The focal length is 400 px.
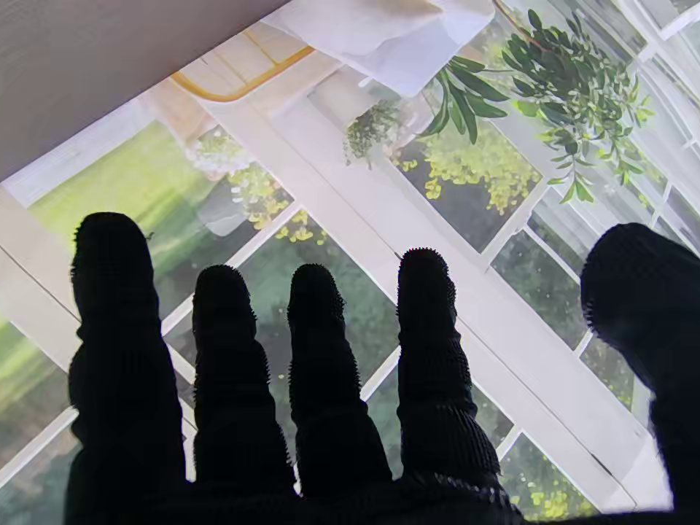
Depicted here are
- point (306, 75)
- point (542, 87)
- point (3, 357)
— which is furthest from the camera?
point (542, 87)

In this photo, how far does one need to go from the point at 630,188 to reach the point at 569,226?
0.15 m

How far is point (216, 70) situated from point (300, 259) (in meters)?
0.26

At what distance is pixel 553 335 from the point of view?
1.821 ft

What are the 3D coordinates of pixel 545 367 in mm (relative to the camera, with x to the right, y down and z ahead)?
(253, 137, 543)

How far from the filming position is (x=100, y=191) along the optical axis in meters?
0.40

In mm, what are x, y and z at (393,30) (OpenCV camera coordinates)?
(62, -341, 587)

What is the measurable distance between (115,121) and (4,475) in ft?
1.23

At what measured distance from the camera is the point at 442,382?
10.7 centimetres

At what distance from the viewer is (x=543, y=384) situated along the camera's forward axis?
0.54 meters

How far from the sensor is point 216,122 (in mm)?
464

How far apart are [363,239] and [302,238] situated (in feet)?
0.25

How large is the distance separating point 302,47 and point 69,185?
33.9cm

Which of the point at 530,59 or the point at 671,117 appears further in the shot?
the point at 671,117

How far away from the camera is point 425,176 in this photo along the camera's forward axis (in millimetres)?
540

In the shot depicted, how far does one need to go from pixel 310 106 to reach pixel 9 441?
48.8cm

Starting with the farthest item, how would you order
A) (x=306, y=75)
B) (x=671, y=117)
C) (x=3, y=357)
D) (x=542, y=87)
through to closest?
(x=671, y=117) → (x=542, y=87) → (x=306, y=75) → (x=3, y=357)

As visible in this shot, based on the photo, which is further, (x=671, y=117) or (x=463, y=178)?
(x=671, y=117)

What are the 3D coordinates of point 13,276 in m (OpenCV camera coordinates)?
(-0.335, 0.014, 0.367)

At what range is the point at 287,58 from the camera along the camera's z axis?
0.52 metres

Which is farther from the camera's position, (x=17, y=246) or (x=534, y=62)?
(x=534, y=62)

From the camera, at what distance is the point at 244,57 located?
0.50m

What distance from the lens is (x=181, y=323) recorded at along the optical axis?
16.25 inches
